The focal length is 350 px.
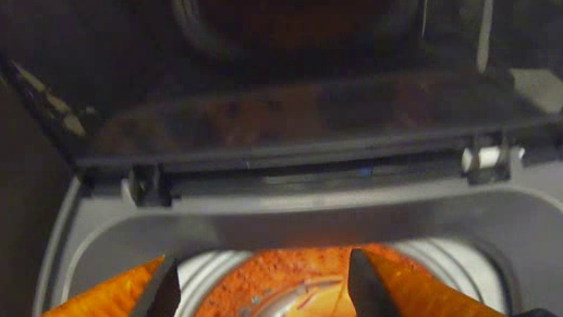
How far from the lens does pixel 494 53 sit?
0.614 feet

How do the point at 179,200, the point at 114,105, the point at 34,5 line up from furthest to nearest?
the point at 179,200
the point at 114,105
the point at 34,5

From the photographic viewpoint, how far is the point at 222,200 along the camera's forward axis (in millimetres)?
266

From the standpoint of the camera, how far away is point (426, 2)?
0.548ft

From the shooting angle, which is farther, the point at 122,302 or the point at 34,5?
the point at 34,5

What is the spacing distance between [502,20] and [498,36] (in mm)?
13

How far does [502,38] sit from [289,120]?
159 millimetres

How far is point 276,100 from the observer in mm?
227

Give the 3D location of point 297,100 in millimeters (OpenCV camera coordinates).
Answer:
(11, -43, 227)

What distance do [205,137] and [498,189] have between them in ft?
0.732

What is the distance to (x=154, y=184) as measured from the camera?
272 mm

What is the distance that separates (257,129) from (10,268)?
0.245m

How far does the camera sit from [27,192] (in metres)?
0.243

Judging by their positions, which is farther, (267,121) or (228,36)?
(267,121)

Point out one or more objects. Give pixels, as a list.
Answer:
- top-loading washing machine (540, 241)

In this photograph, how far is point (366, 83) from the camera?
0.700 ft

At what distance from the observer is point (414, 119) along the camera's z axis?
0.233 m

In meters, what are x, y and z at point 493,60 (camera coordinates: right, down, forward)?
(0.141, -0.068, 0.191)
